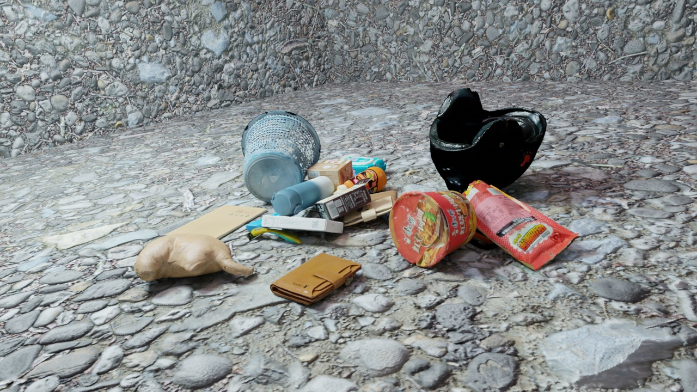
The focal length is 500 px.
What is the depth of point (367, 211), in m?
1.100
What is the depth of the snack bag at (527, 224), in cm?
92.1
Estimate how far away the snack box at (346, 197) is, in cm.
112.9
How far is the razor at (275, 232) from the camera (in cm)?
107.7
